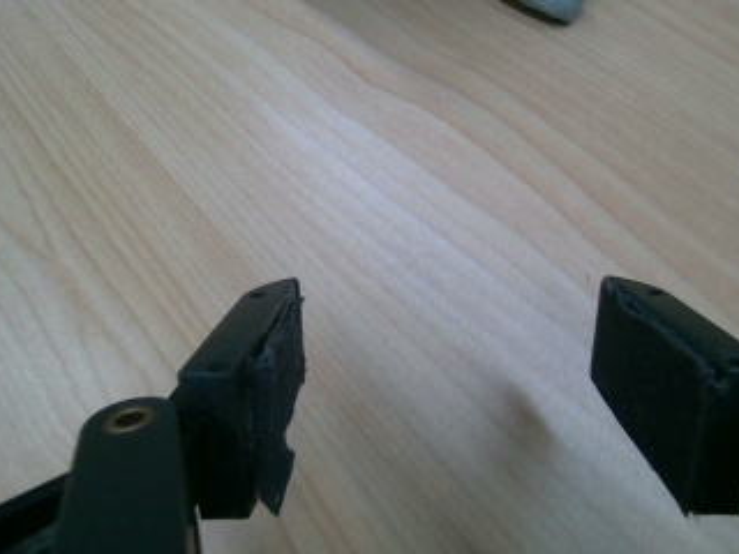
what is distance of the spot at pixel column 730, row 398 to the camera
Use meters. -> That's 0.061 meters.
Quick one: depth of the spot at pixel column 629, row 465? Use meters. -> It's roughly 0.114 meters from the lens.
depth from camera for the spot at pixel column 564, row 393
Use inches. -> Maybe 4.8 inches.
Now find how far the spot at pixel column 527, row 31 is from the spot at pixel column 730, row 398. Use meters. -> I get 0.161 meters.
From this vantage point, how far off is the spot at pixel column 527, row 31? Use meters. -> Depth: 0.181 meters.
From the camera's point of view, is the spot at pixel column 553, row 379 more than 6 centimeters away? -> Yes.
